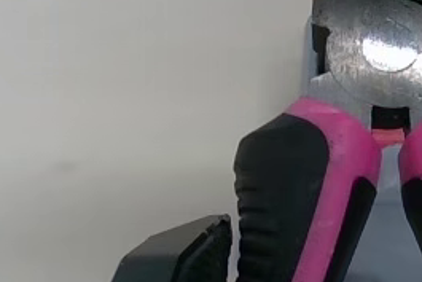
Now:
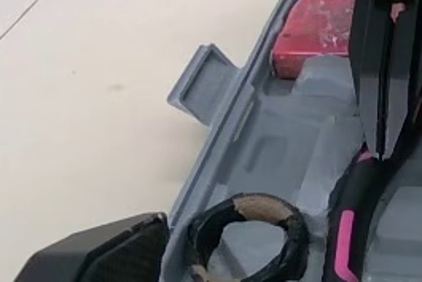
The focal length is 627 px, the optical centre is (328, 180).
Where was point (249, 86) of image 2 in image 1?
hidden
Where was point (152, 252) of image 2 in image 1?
on the gripper
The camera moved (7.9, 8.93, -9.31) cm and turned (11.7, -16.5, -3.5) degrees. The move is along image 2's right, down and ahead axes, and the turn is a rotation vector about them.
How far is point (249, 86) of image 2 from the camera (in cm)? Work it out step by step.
Same point in image 1: hidden, so can't triangulate
Depth by eye ~ 27.1 cm
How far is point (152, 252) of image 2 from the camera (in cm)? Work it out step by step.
Same point in image 1: it moves with the camera, so can't triangulate
Depth by eye ~ 9.4 cm
